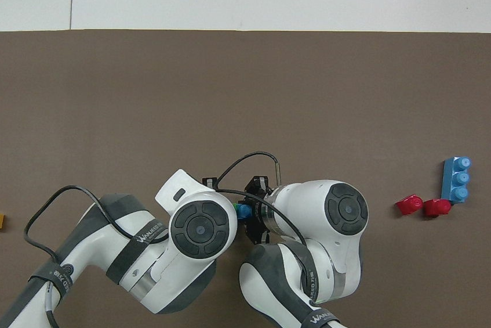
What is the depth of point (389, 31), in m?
0.90
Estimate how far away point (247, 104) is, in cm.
88.5
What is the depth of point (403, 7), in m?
0.91
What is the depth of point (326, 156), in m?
0.87
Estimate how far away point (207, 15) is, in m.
0.91
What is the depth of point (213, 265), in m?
0.52
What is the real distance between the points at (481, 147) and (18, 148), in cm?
101.9
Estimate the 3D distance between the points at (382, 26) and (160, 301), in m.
0.79
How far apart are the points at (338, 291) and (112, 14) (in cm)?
77.8
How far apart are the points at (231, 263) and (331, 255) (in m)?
0.33
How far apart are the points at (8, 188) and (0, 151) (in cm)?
9.0
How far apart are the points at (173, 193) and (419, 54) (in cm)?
66.4
